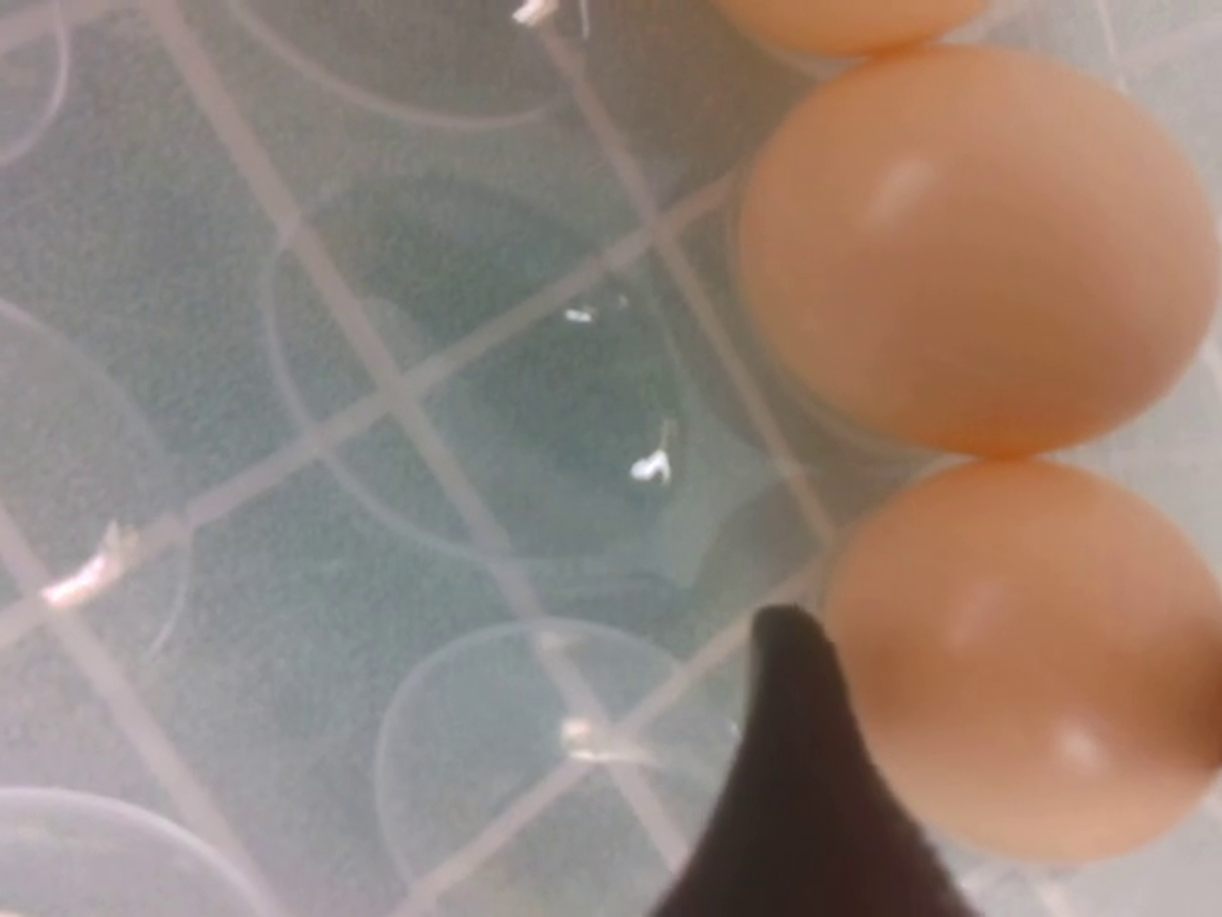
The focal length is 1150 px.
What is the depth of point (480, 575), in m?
0.133
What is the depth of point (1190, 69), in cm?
18.5
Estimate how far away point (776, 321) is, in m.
0.136
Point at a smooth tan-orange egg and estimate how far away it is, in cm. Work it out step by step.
Pixel: (978, 243)
Opposite edges: (979, 48), (979, 453)
Apparent size = 453 - 48 = 405 px
Physical size ≈ 4.5 cm
Distance = focal length × physical size / apparent size = 1150 × 4.5 / 405 = 12.8 cm
